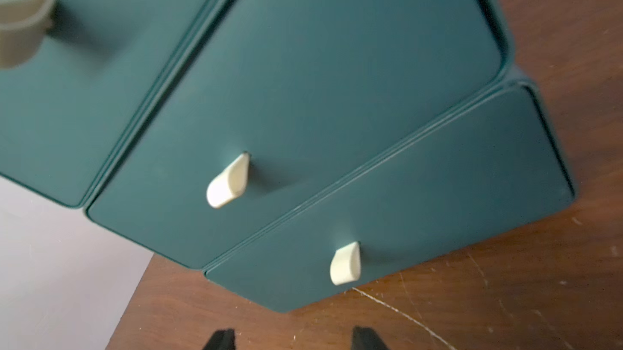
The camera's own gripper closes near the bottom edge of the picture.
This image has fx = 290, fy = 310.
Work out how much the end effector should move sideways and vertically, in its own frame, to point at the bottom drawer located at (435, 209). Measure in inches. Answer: 2.5 inches right; 0.8 inches up
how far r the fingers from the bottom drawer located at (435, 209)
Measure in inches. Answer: 3.3 inches
